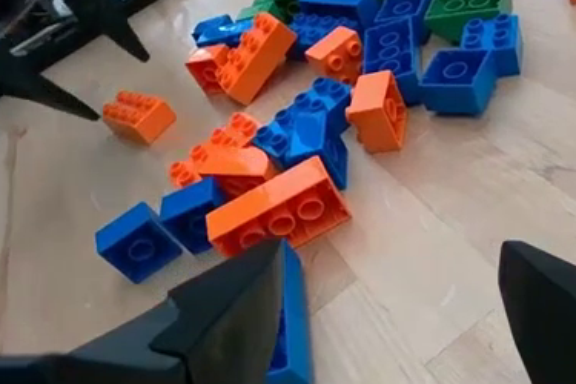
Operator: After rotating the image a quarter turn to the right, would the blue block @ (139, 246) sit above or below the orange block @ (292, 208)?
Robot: above
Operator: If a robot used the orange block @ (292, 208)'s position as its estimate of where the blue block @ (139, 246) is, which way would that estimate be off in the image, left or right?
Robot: right
